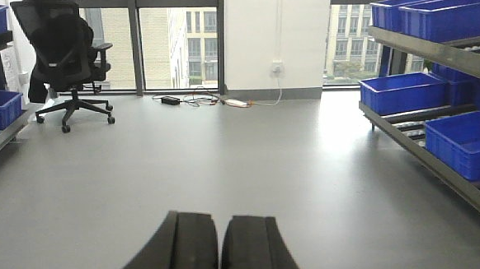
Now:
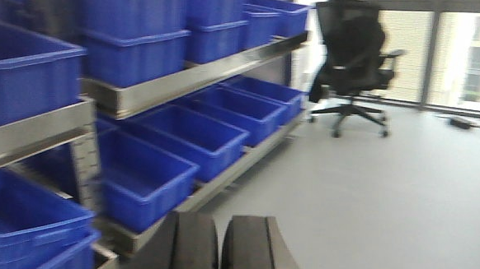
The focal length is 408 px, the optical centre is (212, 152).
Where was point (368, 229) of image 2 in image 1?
[370, 228]
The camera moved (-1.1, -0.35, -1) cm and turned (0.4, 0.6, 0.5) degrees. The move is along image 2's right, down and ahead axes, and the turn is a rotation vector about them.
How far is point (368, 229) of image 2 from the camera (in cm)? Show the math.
Same point in image 1: (370, 228)
Lens distortion: small
Corrected for the turn = (370, 228) rotated by (-0.4, -0.6, -0.5) degrees = (366, 229)
Disparity in x = 366 - 368 = -2 px, too small to triangulate
Depth ≈ 191.0 cm
